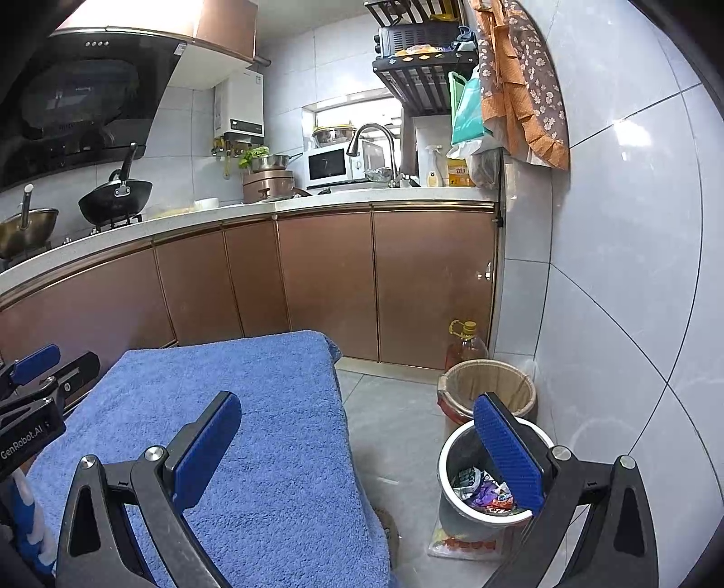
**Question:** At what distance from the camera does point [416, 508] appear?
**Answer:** Somewhere near 25 in.

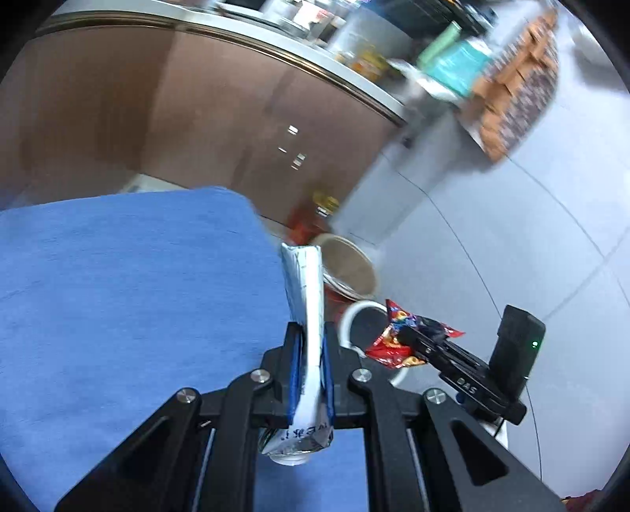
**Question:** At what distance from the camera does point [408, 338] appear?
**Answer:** Somewhere near 9 in.

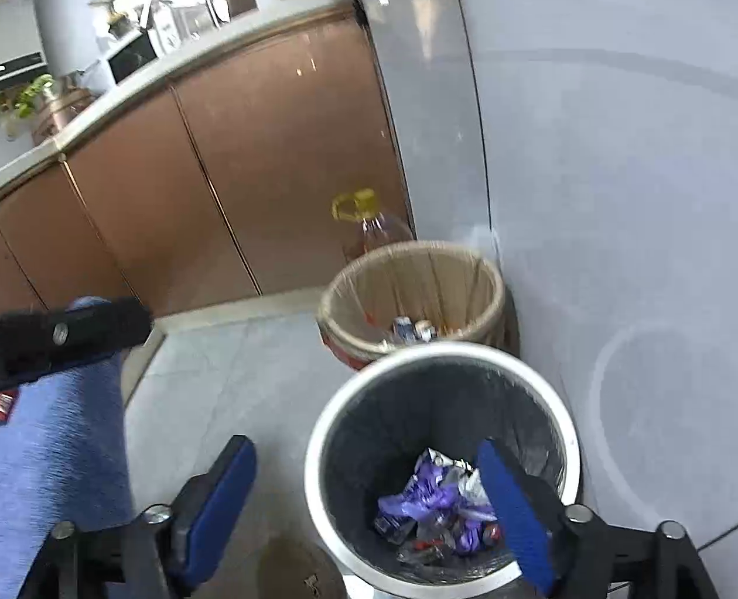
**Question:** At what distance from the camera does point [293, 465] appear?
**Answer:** Somewhere near 26 in.

